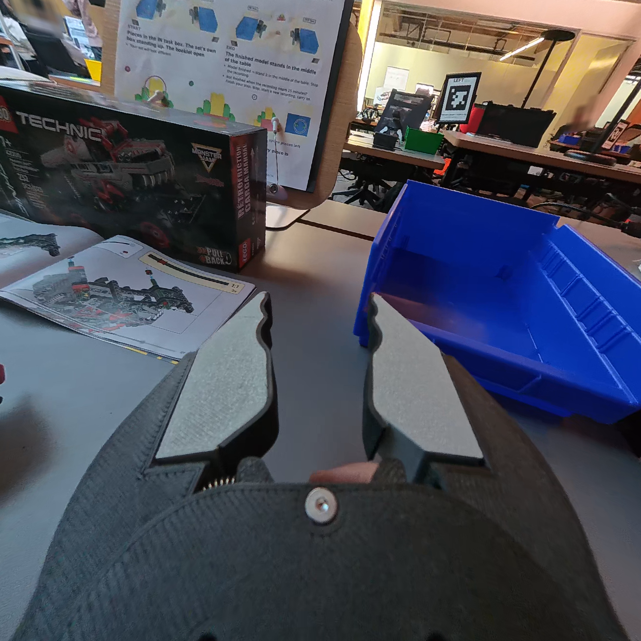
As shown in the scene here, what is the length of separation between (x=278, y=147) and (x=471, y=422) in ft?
1.332

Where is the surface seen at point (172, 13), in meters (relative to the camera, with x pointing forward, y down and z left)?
(0.345, -0.395, 0.190)

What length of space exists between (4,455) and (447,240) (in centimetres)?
50.9

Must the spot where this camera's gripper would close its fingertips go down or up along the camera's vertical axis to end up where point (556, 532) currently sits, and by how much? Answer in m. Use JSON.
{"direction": "down", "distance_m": 0.053}

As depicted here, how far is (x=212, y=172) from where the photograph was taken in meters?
0.257

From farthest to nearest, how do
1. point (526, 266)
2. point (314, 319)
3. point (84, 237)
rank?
point (526, 266) > point (84, 237) > point (314, 319)

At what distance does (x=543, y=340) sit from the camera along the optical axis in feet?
0.962

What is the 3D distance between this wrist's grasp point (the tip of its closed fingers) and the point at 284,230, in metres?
0.328

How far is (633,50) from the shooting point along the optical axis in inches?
177.05

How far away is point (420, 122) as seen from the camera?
2.246 meters

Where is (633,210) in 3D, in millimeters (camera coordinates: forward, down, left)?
(1137, -465, -1323)

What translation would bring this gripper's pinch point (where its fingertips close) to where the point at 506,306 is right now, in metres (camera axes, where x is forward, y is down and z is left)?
(0.209, -0.005, -0.251)

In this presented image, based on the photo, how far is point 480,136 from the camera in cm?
172.7

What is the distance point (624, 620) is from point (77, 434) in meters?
0.316

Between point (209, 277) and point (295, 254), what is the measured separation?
5.09 inches

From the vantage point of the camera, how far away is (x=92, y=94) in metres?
0.295

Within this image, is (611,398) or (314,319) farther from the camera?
(314,319)

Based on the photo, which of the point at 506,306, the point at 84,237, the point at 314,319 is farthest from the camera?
the point at 506,306

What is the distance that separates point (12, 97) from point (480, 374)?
0.489 meters

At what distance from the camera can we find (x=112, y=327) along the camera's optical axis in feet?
0.760

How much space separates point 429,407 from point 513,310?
362mm

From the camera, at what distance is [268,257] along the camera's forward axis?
0.370 m

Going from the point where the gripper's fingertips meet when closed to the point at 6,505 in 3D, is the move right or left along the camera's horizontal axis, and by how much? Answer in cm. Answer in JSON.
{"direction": "left", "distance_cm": 15.7}

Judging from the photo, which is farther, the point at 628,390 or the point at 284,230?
the point at 284,230

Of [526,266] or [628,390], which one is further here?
[526,266]

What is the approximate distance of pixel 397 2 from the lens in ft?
15.584

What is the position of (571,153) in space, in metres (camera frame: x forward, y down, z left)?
(1.507, -0.935, -1.406)
